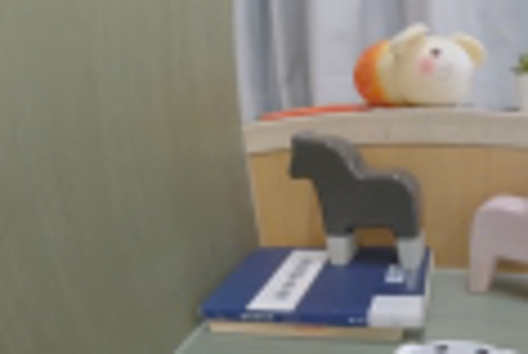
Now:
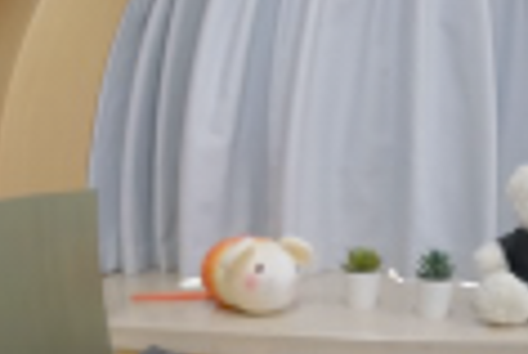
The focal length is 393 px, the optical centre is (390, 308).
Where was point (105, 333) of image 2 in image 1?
[239, 138]
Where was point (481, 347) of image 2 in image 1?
out of view
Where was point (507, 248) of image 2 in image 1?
out of view
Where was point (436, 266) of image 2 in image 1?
out of view
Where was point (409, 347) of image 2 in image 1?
out of view
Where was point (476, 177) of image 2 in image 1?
out of view
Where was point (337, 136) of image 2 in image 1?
out of view
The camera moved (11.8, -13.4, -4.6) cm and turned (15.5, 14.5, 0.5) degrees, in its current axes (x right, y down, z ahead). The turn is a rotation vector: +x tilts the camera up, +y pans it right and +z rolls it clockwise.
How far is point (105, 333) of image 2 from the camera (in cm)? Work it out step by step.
Match in image 1: (239, 138)
Lens distortion: too large to triangulate
Depth by eye ≈ 46.1 cm
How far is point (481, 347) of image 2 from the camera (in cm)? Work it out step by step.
Match in image 1: out of view, so can't triangulate
Depth by eye ≈ 49.5 cm
